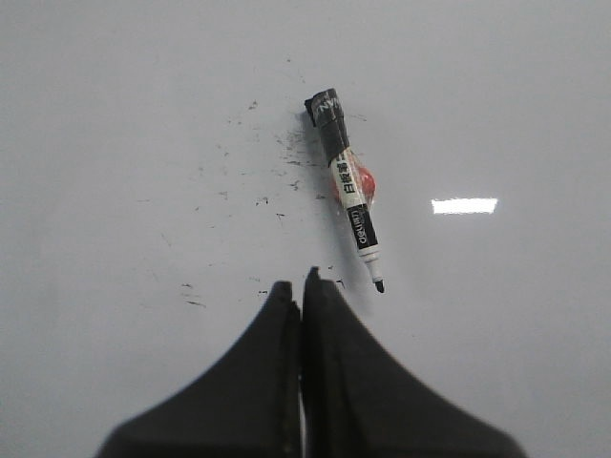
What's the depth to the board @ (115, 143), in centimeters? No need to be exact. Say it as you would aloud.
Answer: thirty-four centimetres
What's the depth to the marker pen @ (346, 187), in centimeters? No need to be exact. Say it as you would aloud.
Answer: thirty-one centimetres
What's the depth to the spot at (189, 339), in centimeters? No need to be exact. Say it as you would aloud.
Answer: thirty-three centimetres
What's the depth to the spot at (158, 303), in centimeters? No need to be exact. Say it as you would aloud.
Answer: thirty-three centimetres
